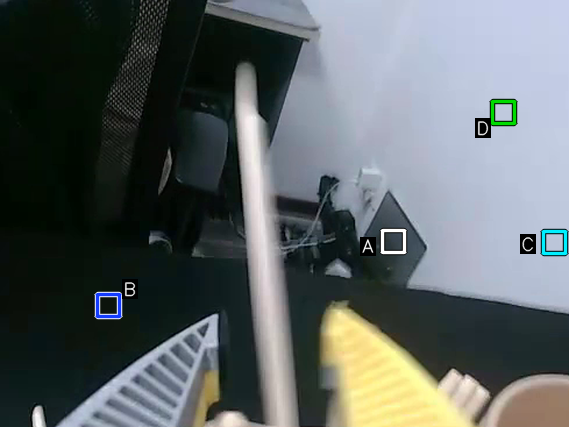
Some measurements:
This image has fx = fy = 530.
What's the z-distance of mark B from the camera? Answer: 35.4 cm
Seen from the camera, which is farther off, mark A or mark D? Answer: mark A
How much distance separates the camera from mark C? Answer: 83.4 cm
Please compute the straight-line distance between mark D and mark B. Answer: 83.5 cm
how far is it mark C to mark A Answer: 42.8 cm
